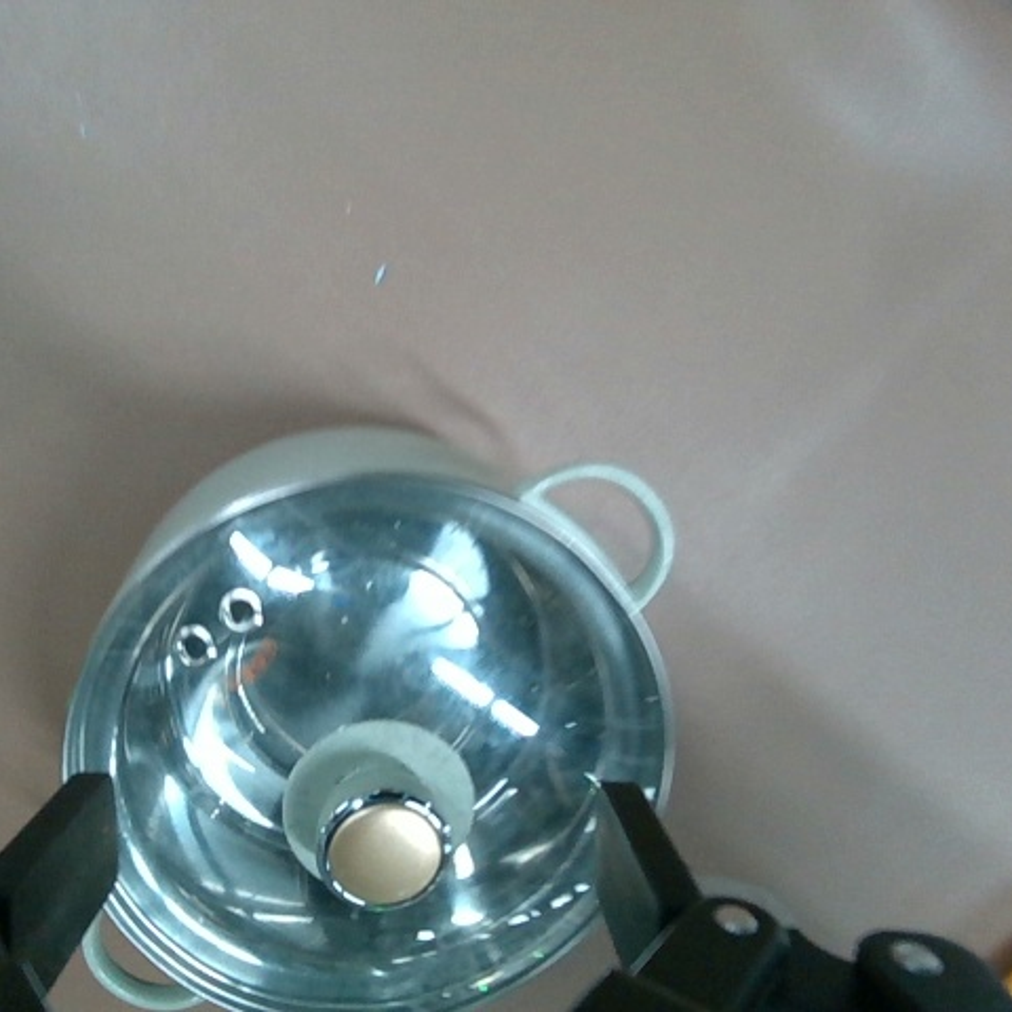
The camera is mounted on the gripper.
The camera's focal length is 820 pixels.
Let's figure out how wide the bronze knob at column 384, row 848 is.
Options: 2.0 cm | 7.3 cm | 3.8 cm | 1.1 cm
3.8 cm

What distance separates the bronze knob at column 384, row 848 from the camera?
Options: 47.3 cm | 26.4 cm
26.4 cm

